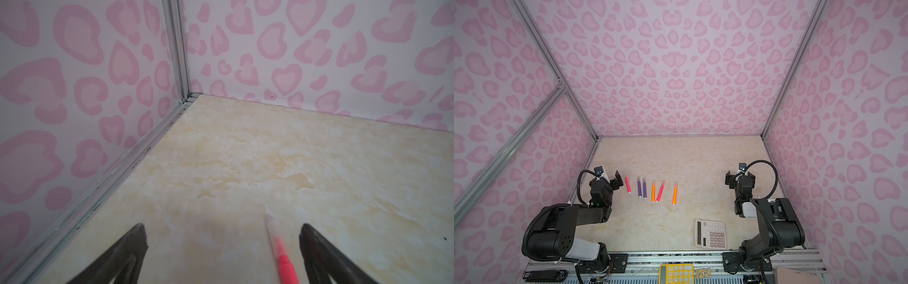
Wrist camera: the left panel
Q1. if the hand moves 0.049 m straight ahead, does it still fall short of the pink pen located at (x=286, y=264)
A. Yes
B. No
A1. B.

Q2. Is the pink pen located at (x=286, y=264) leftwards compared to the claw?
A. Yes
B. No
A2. B.

